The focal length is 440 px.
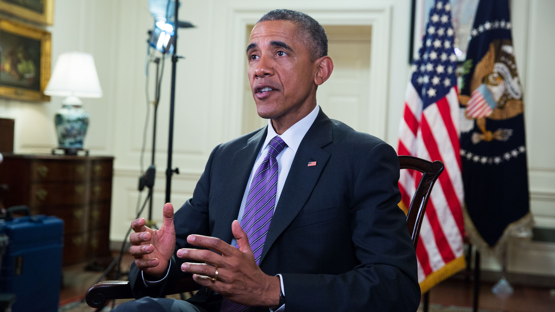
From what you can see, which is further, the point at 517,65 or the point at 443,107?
the point at 517,65

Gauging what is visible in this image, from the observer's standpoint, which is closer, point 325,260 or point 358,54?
point 325,260

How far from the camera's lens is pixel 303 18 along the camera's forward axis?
142cm

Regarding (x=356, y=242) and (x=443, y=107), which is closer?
(x=356, y=242)

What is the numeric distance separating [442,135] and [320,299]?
2.16 metres

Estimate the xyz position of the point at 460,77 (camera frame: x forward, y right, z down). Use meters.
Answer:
(4.14, 1.73, -0.74)

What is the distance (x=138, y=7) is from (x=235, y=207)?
4148 millimetres

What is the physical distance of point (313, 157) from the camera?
1305mm

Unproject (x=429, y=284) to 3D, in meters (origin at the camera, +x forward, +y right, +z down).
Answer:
(2.57, 0.89, 0.76)

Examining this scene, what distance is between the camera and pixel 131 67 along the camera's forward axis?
191 inches

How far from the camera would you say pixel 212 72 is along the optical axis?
4688mm

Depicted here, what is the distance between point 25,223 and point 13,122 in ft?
3.14

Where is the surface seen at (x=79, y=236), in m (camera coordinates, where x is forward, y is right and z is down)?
(3.55, -1.61, 0.65)

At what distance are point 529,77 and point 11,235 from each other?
4266 mm

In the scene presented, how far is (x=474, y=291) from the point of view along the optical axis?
2.87 metres

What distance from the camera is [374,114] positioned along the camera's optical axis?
433cm

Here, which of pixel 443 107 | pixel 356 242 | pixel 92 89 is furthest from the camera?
pixel 92 89

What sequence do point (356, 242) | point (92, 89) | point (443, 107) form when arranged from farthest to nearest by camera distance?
point (92, 89) > point (443, 107) > point (356, 242)

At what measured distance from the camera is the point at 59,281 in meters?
2.80

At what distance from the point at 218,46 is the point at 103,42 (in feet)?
4.02

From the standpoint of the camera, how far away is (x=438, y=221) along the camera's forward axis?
2.68m

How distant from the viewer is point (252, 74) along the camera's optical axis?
55.7 inches

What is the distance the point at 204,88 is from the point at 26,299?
2749 millimetres
